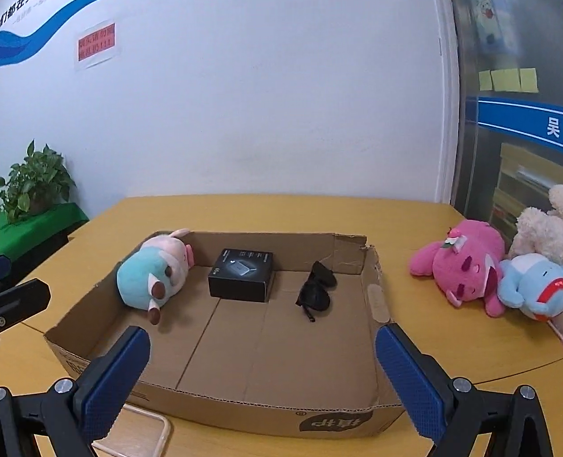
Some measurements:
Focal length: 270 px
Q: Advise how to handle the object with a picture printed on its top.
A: Grip it gently by two opposite sides so the packaging isn't crushed, and keep it level while lifting.
Q: depth of the yellow table at (261, 214)
Give it in cm.
A: From the lens, the yellow table at (261, 214) is about 81.6 cm away.
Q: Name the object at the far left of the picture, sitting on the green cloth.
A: A leafy green plant
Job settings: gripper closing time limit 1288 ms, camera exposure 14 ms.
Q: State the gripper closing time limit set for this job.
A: 1288 ms
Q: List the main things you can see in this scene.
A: There is an open cardboard box holding a plush toy, a black box and a small black item, with more plush toys and a potted plant around it.
Q: What's the z-distance of the shallow cardboard box at (350, 419) from the camera in cm?
A: From the lens, the shallow cardboard box at (350, 419) is about 19.9 cm away.
